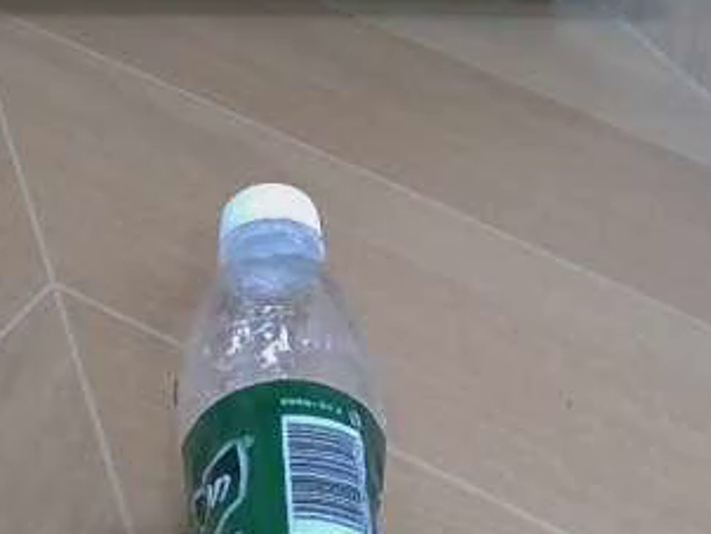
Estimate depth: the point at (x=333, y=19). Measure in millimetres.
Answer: Approximately 501 millimetres.
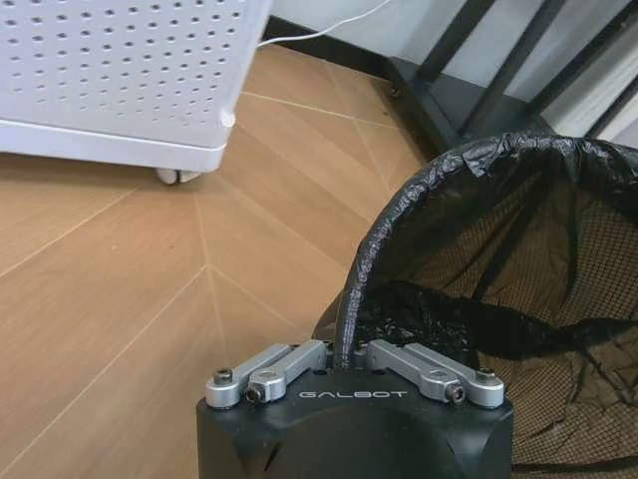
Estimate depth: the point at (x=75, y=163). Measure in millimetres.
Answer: Approximately 503 millimetres.
